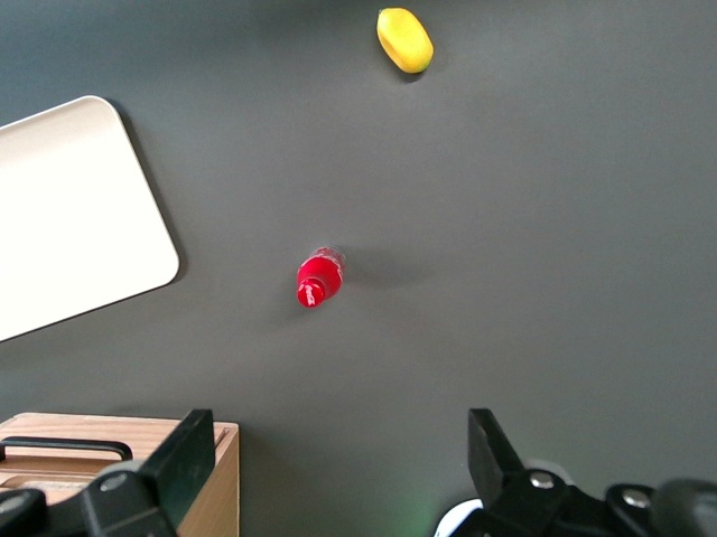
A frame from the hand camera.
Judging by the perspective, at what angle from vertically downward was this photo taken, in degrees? 9°
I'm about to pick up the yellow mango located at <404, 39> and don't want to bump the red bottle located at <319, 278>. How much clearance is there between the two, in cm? 24 cm
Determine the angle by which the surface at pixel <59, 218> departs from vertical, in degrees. 89°
